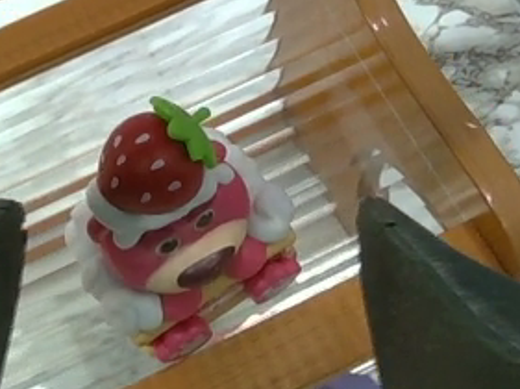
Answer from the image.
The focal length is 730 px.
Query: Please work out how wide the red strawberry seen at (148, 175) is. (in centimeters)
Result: 2.0
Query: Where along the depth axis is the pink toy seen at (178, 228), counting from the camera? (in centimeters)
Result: 15.7
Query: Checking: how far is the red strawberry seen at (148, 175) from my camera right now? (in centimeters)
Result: 14.7
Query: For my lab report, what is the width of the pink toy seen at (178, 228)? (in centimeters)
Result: 5.1
